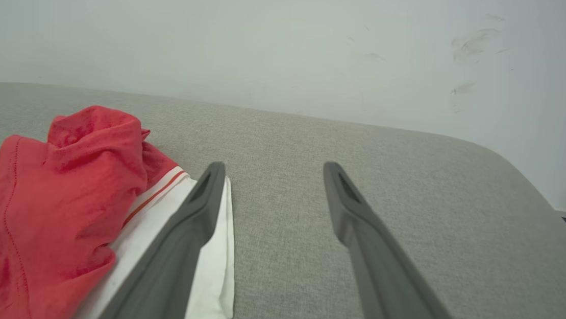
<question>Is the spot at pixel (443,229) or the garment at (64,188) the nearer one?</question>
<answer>The garment at (64,188).</answer>
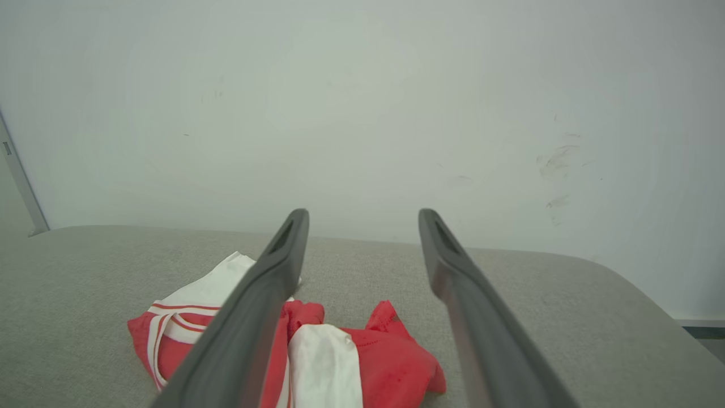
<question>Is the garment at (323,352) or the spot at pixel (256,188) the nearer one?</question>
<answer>The garment at (323,352).</answer>
